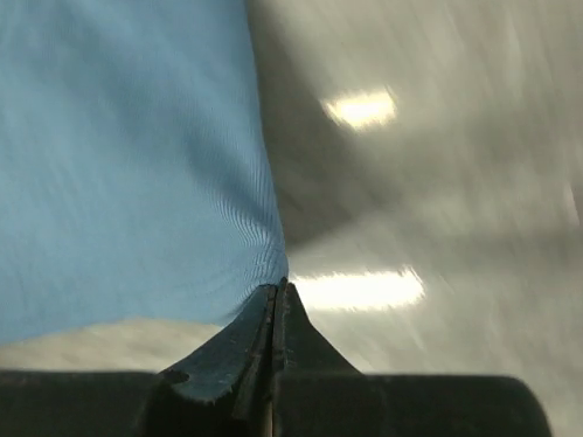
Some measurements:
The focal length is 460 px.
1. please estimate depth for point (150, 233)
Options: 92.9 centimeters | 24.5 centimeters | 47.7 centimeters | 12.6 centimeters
24.5 centimeters
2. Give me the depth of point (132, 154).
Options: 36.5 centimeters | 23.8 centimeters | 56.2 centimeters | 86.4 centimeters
23.8 centimeters
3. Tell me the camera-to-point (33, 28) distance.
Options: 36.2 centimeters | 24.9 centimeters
24.9 centimeters
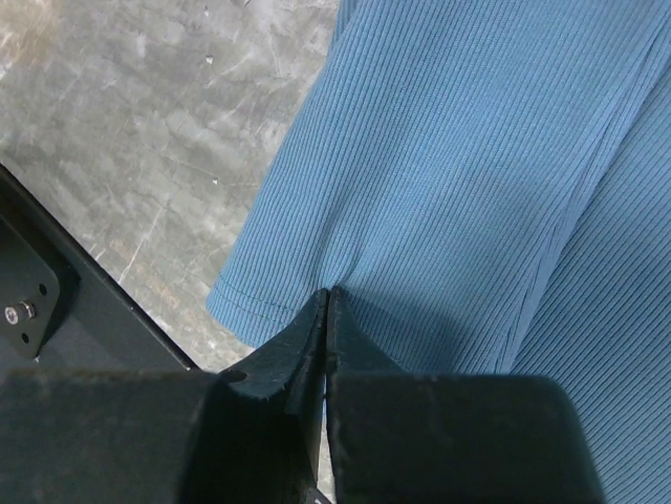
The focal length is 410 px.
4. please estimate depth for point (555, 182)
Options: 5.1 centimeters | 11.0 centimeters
11.0 centimeters
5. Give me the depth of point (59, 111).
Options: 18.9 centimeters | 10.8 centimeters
18.9 centimeters
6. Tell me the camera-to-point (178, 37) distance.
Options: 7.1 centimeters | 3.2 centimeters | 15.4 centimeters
15.4 centimeters
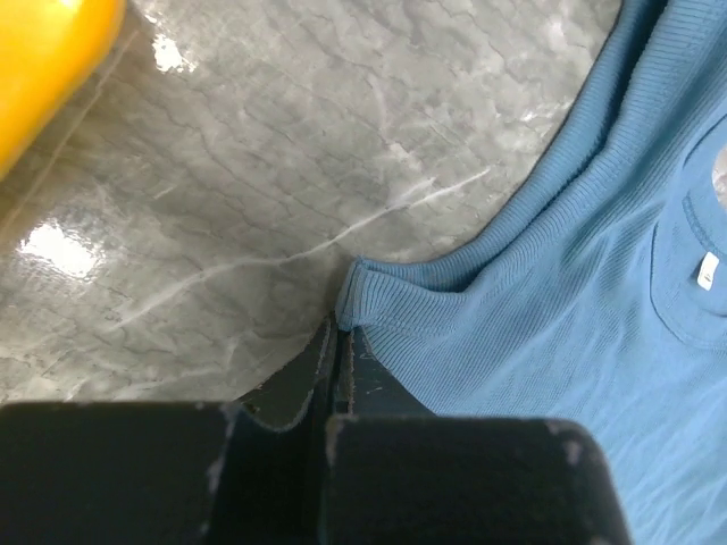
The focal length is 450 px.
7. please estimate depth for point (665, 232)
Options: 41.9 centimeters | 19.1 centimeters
19.1 centimeters
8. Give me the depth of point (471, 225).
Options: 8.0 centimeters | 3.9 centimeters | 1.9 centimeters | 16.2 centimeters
16.2 centimeters
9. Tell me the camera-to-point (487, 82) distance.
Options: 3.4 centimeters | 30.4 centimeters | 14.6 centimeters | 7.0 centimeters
14.6 centimeters
